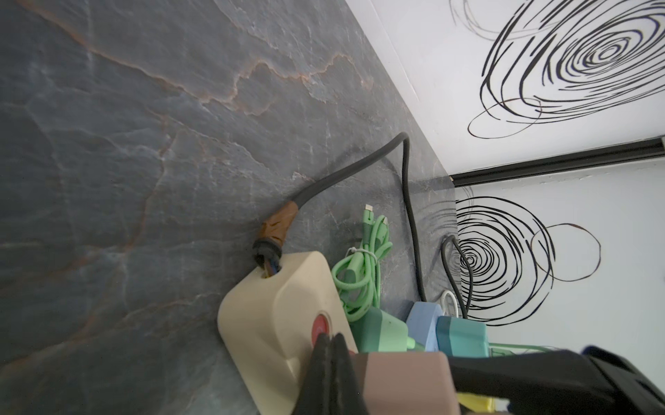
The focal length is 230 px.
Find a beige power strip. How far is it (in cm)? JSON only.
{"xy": [275, 312], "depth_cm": 8.4}
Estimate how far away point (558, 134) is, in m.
0.48
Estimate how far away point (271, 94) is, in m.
0.14
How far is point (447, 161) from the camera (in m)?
0.61
